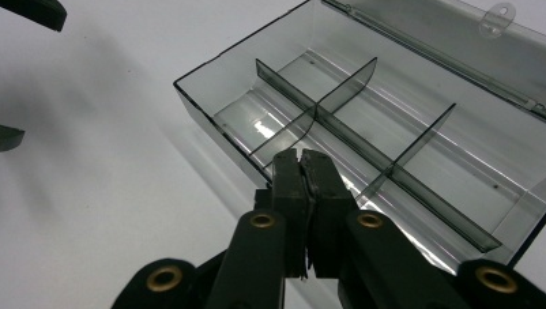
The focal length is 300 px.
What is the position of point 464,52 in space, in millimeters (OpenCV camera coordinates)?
(152, -81, 232)

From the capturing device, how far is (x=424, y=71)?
182 millimetres

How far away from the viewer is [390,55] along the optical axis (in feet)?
0.645

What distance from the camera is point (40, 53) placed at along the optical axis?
0.278 m

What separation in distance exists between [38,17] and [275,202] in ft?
0.758

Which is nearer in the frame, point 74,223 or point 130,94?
point 74,223

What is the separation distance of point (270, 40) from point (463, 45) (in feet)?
0.520

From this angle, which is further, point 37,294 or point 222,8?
point 222,8

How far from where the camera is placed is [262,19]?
0.911 ft

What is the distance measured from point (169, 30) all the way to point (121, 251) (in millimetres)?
205

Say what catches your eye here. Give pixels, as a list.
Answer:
- clear box [368,121]

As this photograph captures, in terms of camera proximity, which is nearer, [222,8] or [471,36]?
[471,36]

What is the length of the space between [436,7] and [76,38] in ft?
1.110

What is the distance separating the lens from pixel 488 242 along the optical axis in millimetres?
139

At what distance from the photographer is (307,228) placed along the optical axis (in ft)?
0.260

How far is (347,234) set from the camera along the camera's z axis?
0.069 meters

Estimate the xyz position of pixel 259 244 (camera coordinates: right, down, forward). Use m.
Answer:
(-0.003, 0.019, 0.062)

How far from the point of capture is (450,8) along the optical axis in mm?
262
